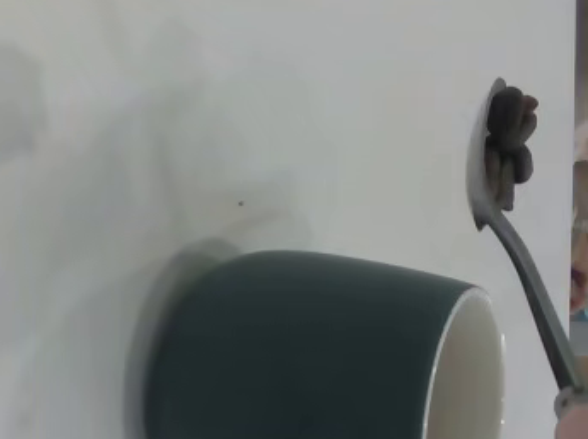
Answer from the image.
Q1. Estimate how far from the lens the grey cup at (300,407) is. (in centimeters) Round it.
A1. 28 centimeters

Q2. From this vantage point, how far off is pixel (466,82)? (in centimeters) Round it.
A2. 59 centimeters

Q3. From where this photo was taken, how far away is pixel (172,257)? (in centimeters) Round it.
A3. 33 centimeters

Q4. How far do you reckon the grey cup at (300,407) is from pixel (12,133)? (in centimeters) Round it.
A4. 10 centimeters

